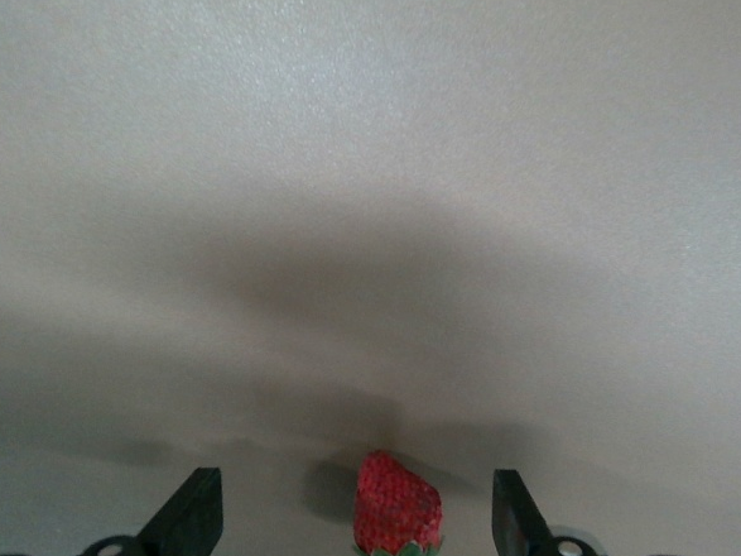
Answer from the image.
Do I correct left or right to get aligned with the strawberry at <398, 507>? Confirmed: right.
